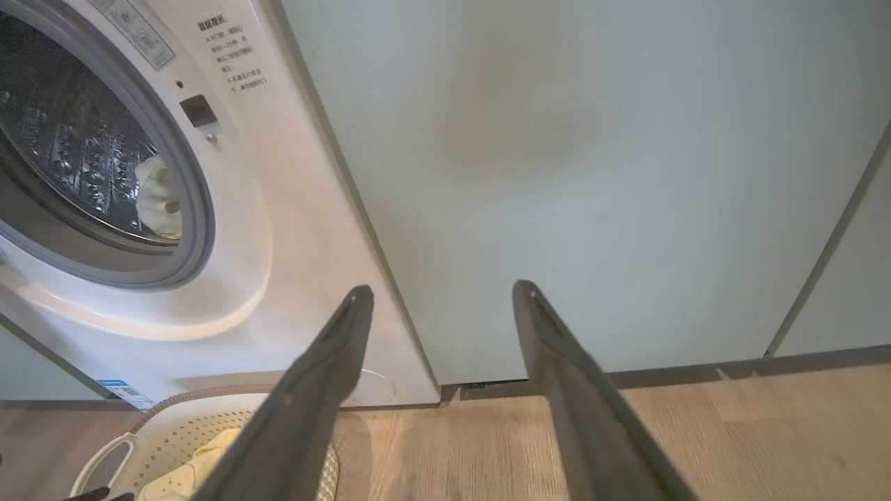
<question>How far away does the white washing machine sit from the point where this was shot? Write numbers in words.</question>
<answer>Forty-five centimetres</answer>
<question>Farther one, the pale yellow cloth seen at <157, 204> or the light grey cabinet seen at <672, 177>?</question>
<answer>The pale yellow cloth</answer>
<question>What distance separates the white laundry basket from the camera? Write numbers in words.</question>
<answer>Forty-nine centimetres</answer>
